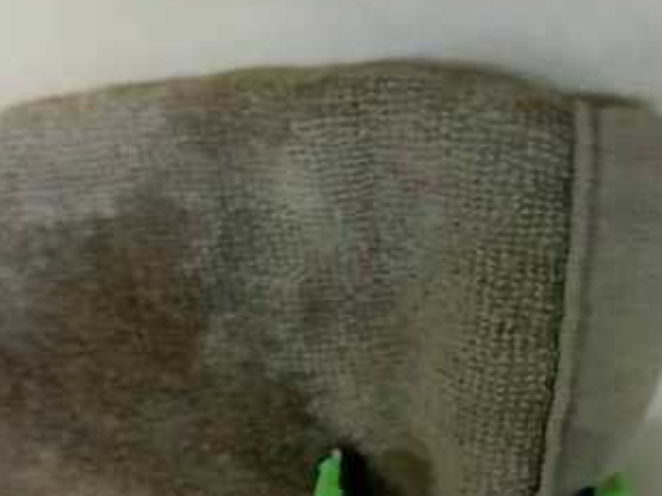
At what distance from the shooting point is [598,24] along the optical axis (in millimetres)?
125

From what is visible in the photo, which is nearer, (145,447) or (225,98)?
(225,98)

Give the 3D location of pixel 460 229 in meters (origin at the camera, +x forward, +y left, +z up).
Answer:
(0.116, -0.019, 0.003)

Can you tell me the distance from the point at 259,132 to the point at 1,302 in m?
0.063

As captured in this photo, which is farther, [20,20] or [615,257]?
[20,20]

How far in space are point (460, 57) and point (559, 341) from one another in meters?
0.051

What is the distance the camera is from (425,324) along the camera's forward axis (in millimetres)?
124

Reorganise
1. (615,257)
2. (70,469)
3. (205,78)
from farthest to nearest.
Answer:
1. (70,469)
2. (205,78)
3. (615,257)

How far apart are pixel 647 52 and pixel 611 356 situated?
2.08 inches

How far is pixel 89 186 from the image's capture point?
0.140 meters

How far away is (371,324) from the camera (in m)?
0.131

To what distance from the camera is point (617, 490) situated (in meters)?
0.123

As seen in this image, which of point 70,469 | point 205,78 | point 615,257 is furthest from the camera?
point 70,469

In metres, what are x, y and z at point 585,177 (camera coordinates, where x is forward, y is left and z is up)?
(0.109, -0.036, 0.010)

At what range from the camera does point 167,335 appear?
0.148 metres

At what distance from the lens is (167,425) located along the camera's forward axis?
0.153 m

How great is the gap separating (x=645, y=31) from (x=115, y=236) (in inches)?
3.98

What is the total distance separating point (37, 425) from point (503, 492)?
96 millimetres

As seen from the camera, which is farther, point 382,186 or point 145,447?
point 145,447

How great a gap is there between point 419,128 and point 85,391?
86 mm

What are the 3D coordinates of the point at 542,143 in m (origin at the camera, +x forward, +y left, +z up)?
(0.109, -0.030, 0.015)

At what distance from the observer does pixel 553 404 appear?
0.118m

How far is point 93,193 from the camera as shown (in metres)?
0.140
